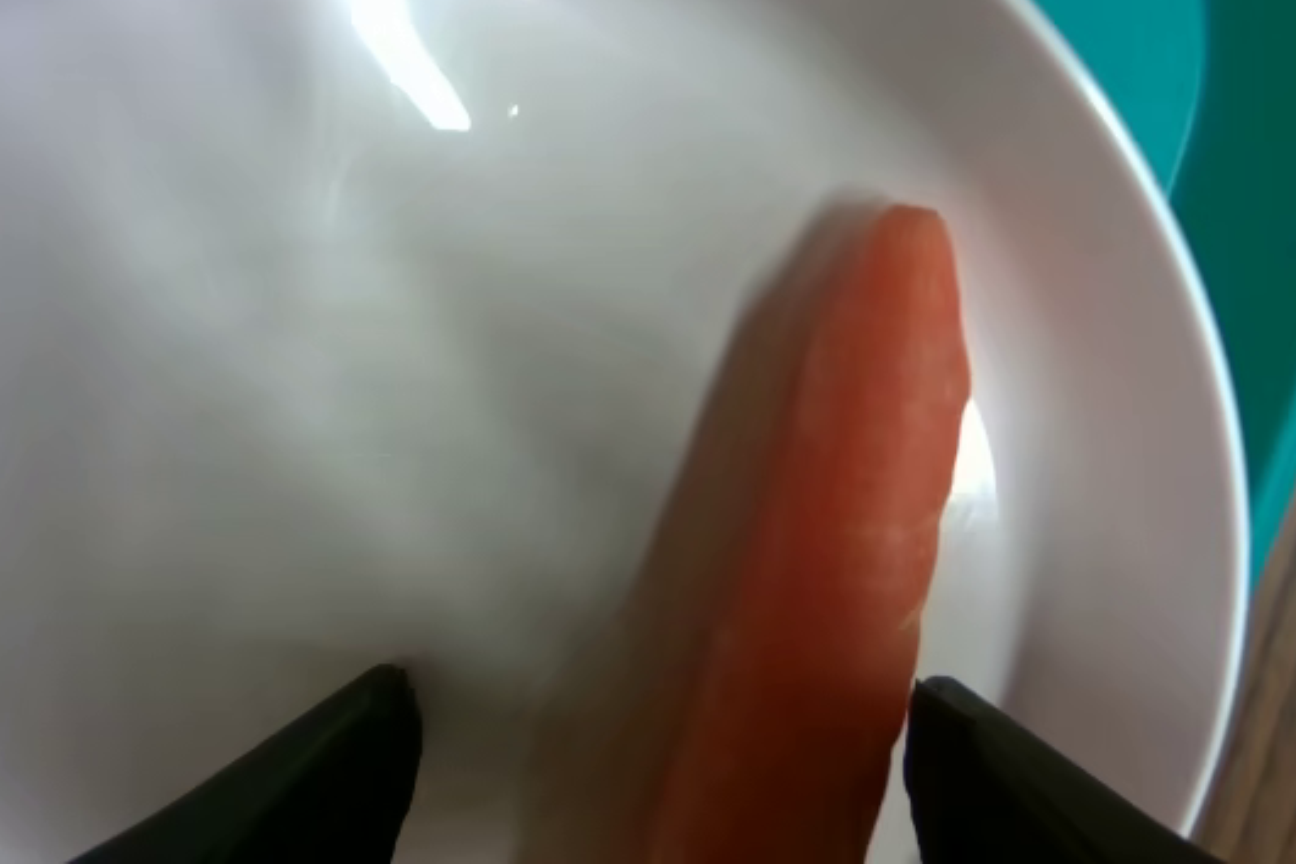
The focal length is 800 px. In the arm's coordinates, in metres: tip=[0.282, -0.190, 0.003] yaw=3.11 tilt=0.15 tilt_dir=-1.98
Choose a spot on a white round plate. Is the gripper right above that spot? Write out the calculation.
White round plate: at (335, 240)
Going straight down, the gripper lands at: (656, 696)
Gap right in the picture ~ -0.034 m
Gap up in the picture ~ 0.054 m
Picture right, in the arm's axes = (cos(yaw), sin(yaw)) = (cos(3.11), sin(3.11)) = (-1.000, 0.032)
Picture up, in the arm's axes = (-sin(yaw), cos(yaw)) = (-0.032, -1.000)
Move = gap right * picture right + gap up * picture up = -0.034 * (-1.000, 0.032) + 0.054 * (-0.032, -1.000) = (0.032, -0.055) m
Target = tip + move = (0.282, -0.190) + (0.032, -0.055) = (0.314, -0.245) m
Distance to move = sqrt(0.032**2 + (-0.055)**2) = 0.064 m
Lined up (within 0.02 m)? 0.064 >= 0.02, so no
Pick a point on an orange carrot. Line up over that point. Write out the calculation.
Orange carrot: at (779, 762)
Going straight down, the gripper lands at: (656, 696)
Gap right in the picture ~ 0.013 m
Gap up in the picture ~ 0.000 m
Picture right, in the arm's axes = (cos(yaw), sin(yaw)) = (cos(3.11), sin(3.11)) = (-1.000, 0.032)
Picture up, in the arm's axes = (-sin(yaw), cos(yaw)) = (-0.032, -1.000)
Move = gap right * picture right + gap up * picture up = 0.013 * (-1.000, 0.032) + 0.000 * (-0.032, -1.000) = (-0.013, 0.000) m
Target = tip + move = (0.282, -0.190) + (-0.013, 0.000) = (0.269, -0.190) m
Distance to move = sqrt((-0.013)**2 + 0.000**2) = 0.013 m
Lined up before the move (within 0.02 m)? 0.013 < 0.02, so yes
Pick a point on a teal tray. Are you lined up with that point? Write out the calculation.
Teal tray: at (1275, 81)
Going straight down, the gripper lands at: (656, 696)
Gap right in the picture ~ 0.064 m
Gap up in the picture ~ 0.071 m
Picture right, in the arm's axes = (cos(yaw), sin(yaw)) = (cos(3.11), sin(3.11)) = (-1.000, 0.032)
Picture up, in the arm's axes = (-sin(yaw), cos(yaw)) = (-0.032, -1.000)
Move = gap right * picture right + gap up * picture up = 0.064 * (-1.000, 0.032) + 0.071 * (-0.032, -1.000) = (-0.066, -0.069) m
Target = tip + move = (0.282, -0.190) + (-0.066, -0.069) = (0.216, -0.259) m
Distance to move = sqrt((-0.066)**2 + (-0.069)**2) = 0.095 m
Lined up (within 0.02 m)? 0.095 >= 0.02, so no
